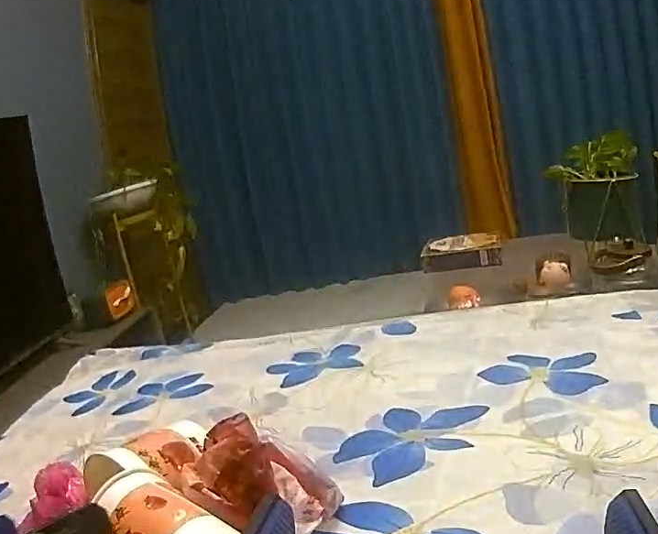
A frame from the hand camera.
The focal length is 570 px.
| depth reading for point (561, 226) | 3.11 meters |
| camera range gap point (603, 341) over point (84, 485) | 0.13 meters |
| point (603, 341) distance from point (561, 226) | 2.87 meters |
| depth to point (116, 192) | 2.25 meters |
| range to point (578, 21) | 2.83 meters |
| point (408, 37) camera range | 3.05 meters |
